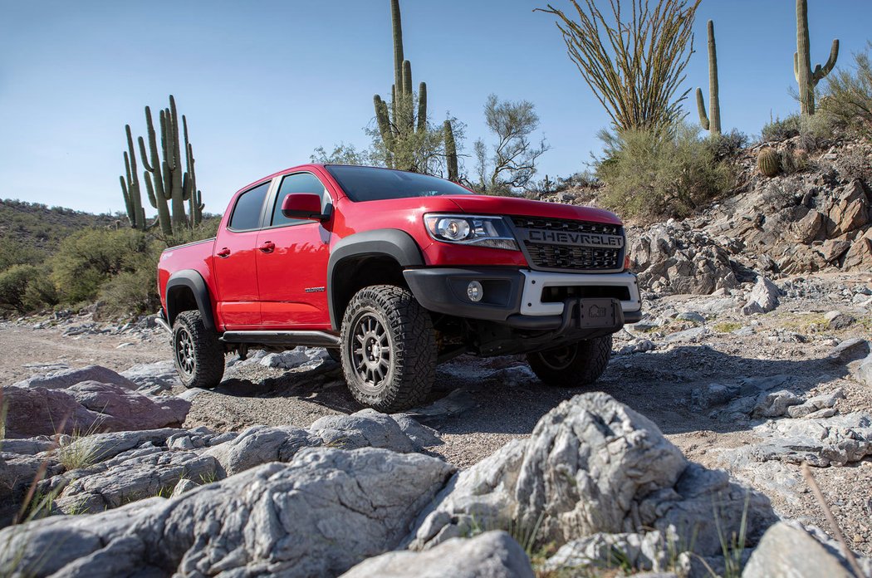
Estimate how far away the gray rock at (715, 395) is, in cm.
440.2
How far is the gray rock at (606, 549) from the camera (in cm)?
165.2
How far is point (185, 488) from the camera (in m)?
2.596
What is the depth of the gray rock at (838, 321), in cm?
589.5
